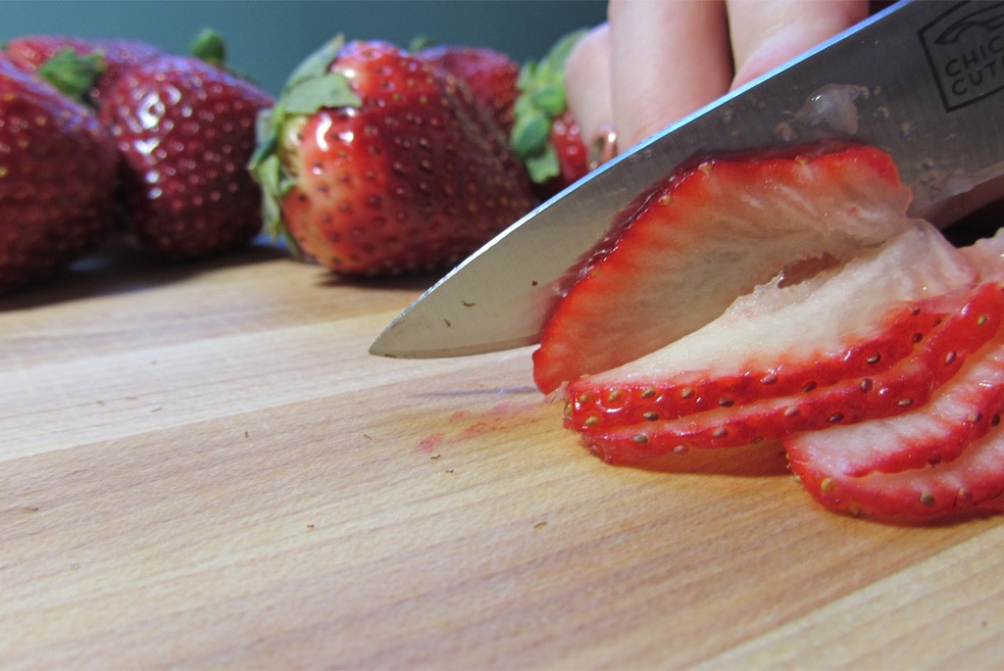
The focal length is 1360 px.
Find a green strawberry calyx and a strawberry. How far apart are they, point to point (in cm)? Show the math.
Green strawberry calyx: pixel (288, 112), depth ≈ 18.6 cm
Strawberry: pixel (717, 249), depth ≈ 13.1 cm
Offset in the image plane ≈ 5.5 cm
Depth offset = 18.6 - 13.1 = 5.5 cm
Distance = sqrt(offset in the image plane^2 + depth offset^2) = sqrt(5.5^2 + 5.5^2) = 7.8 cm
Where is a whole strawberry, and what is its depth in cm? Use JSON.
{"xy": [385, 164], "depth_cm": 18.3}
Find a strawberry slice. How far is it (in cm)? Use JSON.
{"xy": [784, 352], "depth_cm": 12.4}
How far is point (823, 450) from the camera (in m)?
0.121
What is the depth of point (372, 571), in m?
0.115
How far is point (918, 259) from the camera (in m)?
0.130
